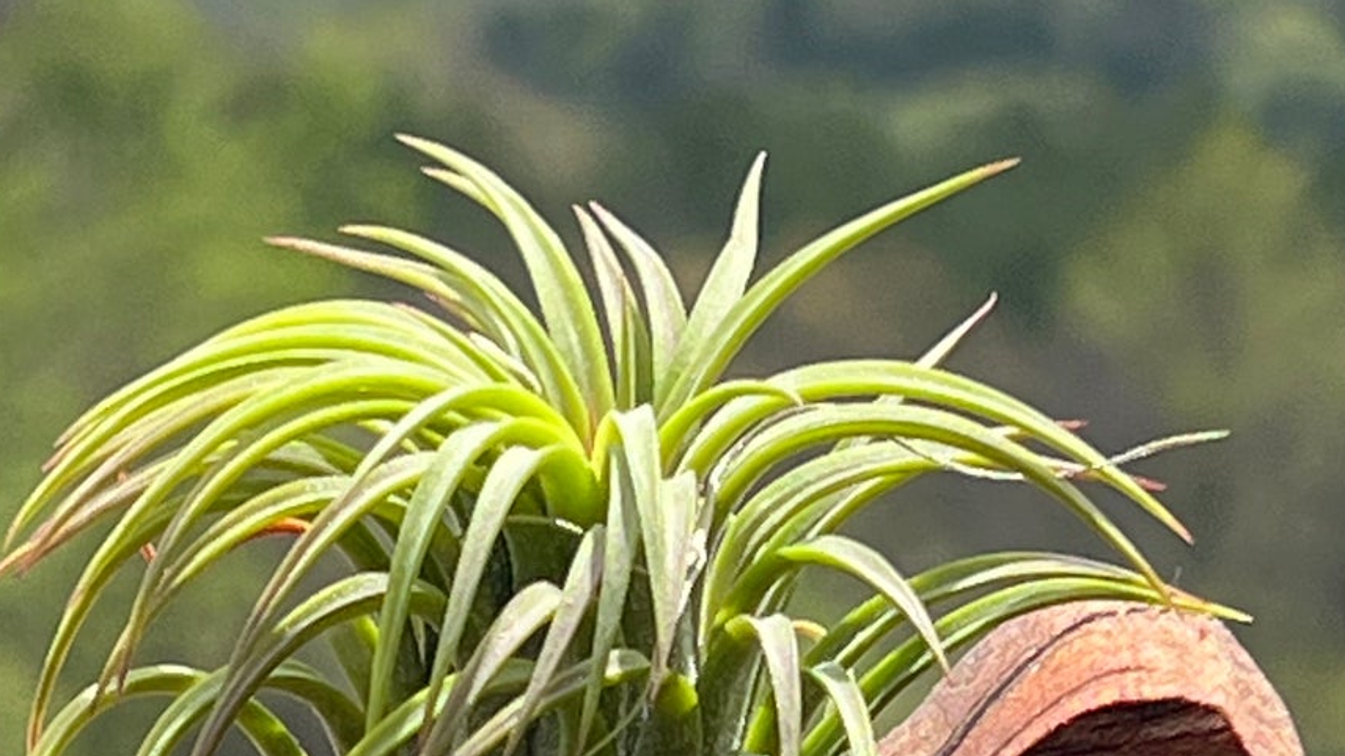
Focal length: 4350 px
- Camera distance of the plant rosette?
(a) 14.4 cm
(b) 48.7 cm
(c) 89.5 cm
(d) 26.5 cm
- (d) 26.5 cm
